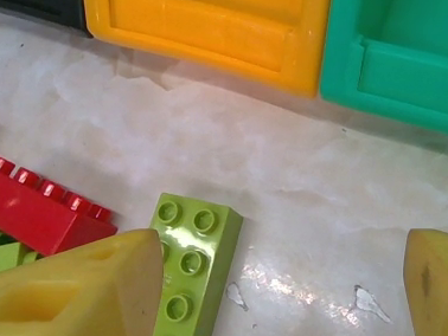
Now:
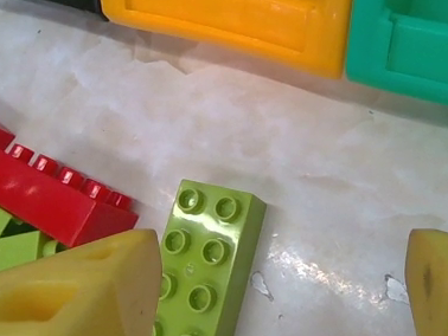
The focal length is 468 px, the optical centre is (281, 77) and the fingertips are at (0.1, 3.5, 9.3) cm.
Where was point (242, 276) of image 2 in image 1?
[218, 286]
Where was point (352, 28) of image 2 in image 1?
[327, 52]
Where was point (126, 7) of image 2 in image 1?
[110, 25]
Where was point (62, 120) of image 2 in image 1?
[43, 133]
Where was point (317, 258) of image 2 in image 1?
[290, 269]
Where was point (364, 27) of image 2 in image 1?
[338, 51]
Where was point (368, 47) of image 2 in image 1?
[341, 70]
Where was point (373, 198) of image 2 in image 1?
[345, 212]
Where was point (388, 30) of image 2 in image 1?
[360, 54]
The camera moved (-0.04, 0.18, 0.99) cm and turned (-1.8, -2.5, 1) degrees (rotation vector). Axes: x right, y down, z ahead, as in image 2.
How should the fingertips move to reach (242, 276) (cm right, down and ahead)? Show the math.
Match in image 1: (218, 286)
Lens distortion: small
Corrected for the turn = (218, 286) rotated by (1.8, 2.5, -1) degrees = (243, 269)
Shift in y = 269 - 276 = -7 px, too small to triangulate
Depth ≈ 17.6 cm
Right of the camera = (x - centre x) · depth / focal length = (242 - 281) · 17.6 / 468 = -1.5 cm
Down from the camera = (y - centre y) · depth / focal length = (276 - 77) · 17.6 / 468 = 7.5 cm
Offset = (right, down, depth) - fingertips = (-1.5, 7.5, 17.6) - (0.1, 3.5, 9.3) = (-1.6, 4.0, 8.3) cm
Between the fingers? no
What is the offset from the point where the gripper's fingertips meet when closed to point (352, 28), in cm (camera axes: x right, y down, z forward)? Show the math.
Match in image 1: (327, 52)
Lens distortion: small
Corrected for the turn = (327, 52) rotated by (1.8, 2.5, -1) degrees = (347, 36)
Shift in y = 36 - 28 = 8 px, too small to triangulate
Depth ≈ 16.6 cm
Right of the camera = (x - centre x) · depth / focal length = (352 - 281) · 16.6 / 468 = 2.5 cm
Down from the camera = (y - centre y) · depth / focal length = (28 - 77) · 16.6 / 468 = -1.7 cm
Offset = (right, down, depth) - fingertips = (2.5, -1.7, 16.6) - (0.1, 3.5, 9.3) = (2.4, -5.2, 7.3) cm
Between the fingers? no
